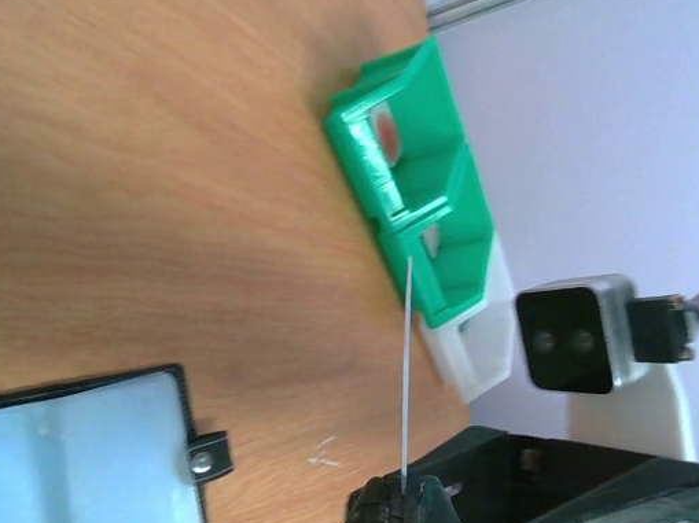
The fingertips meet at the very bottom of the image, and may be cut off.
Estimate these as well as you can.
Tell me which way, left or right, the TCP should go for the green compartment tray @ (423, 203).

right

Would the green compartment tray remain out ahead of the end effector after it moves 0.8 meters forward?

No.

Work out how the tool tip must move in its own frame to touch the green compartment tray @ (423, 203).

0.015 meters right, 0.051 meters down, 0.422 meters forward.

